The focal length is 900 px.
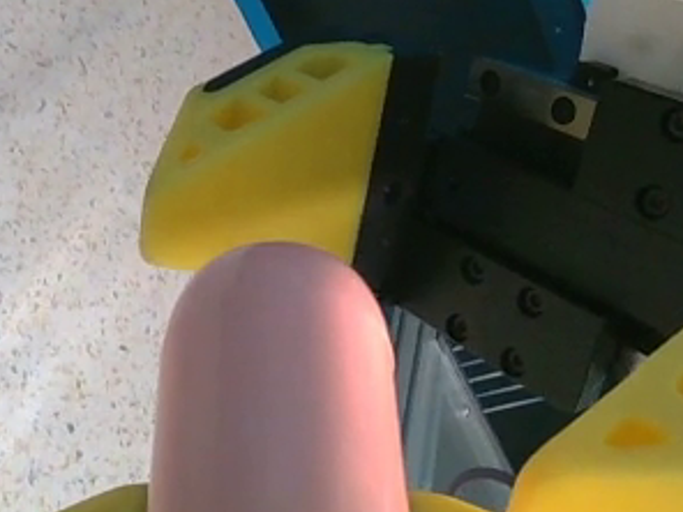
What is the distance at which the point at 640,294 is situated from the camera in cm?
17.6

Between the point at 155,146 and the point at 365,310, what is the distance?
38.1 centimetres

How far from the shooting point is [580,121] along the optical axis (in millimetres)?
186

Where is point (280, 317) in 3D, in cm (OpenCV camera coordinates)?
(-0.5, 0.5, 7.3)

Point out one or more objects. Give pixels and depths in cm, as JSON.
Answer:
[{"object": "case", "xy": [275, 469], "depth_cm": 6.4}]

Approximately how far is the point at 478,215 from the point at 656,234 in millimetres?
41

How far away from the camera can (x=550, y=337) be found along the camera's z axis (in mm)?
189

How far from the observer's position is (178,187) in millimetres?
159

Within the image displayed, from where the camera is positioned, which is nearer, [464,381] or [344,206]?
[344,206]

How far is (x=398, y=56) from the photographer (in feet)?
0.60

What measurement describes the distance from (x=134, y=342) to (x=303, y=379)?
0.33 meters

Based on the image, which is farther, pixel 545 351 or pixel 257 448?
pixel 545 351

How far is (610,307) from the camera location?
18.1 centimetres

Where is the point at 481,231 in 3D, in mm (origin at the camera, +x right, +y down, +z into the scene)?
(30, -6, 201)

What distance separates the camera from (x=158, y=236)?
0.16 meters

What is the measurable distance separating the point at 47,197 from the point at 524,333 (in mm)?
229

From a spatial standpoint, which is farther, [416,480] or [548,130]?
[416,480]

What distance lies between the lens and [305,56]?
0.612 ft
